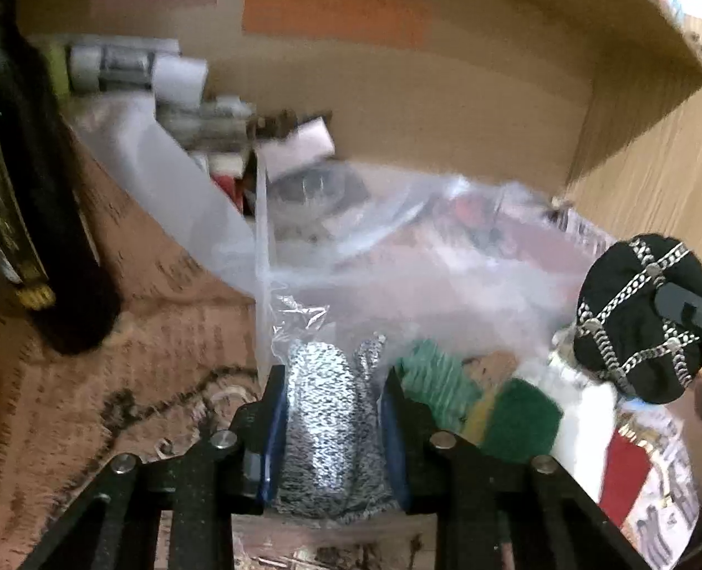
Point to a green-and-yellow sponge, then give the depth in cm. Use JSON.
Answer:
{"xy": [518, 422], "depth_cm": 10.9}

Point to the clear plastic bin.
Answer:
(263, 242)

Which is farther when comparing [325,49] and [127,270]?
[325,49]

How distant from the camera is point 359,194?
311 mm

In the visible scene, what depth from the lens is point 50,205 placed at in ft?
0.445

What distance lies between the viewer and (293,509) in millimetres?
86

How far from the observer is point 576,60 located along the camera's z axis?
0.346 metres

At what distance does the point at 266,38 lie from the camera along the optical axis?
278mm

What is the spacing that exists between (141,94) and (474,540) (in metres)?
0.285

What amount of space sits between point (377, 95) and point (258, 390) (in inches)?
13.22

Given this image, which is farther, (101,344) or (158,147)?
(158,147)

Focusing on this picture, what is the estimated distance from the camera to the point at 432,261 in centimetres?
32.1

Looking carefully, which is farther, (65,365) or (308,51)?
(308,51)

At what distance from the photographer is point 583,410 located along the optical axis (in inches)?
4.94

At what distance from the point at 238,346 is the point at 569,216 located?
0.549m

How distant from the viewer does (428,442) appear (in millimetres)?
78

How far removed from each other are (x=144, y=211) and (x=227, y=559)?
187 millimetres

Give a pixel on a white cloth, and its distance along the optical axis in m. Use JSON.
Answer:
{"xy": [584, 425], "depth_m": 0.120}

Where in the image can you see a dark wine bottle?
(30, 209)

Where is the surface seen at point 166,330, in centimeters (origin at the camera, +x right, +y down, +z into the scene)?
(-12.4, 3.1, 20.3)

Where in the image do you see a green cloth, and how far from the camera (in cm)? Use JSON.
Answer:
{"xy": [437, 378], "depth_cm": 16.6}

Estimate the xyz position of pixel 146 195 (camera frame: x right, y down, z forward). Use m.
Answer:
(-0.142, -0.063, 0.201)
